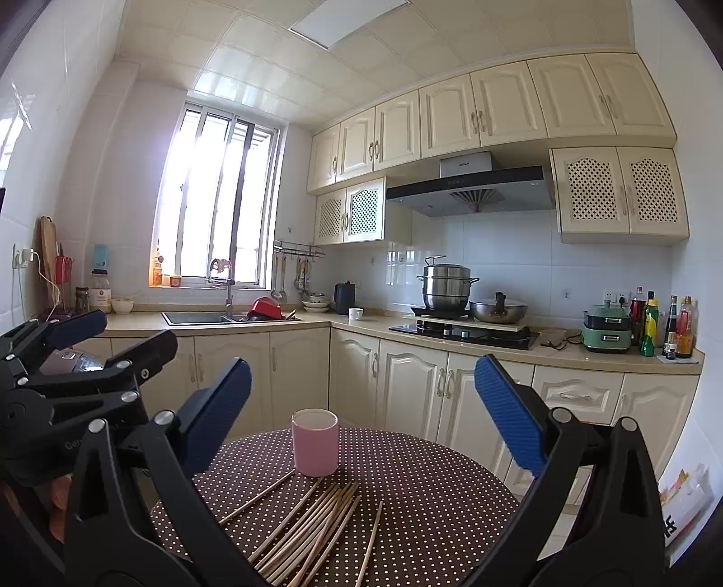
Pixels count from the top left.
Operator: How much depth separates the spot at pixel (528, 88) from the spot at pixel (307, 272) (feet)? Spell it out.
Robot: Four feet.
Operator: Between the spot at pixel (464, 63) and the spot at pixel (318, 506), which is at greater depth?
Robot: The spot at pixel (464, 63).
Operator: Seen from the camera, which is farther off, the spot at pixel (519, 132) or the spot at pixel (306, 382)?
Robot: The spot at pixel (306, 382).
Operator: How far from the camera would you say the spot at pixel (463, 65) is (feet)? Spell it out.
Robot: Four feet.
